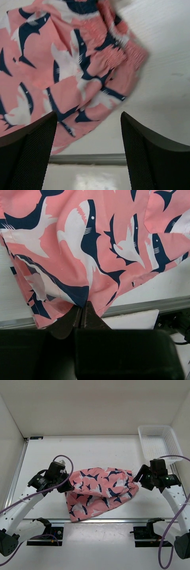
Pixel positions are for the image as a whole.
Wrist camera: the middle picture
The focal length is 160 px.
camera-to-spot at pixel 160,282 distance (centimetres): 45.1
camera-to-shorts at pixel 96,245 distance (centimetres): 26.0
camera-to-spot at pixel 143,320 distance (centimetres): 47.1
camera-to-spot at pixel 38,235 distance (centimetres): 22.8
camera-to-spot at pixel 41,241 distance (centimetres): 22.9
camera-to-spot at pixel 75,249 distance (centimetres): 23.4
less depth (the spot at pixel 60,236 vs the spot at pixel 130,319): spot at pixel 60,236
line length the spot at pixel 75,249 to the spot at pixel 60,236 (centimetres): 2.9
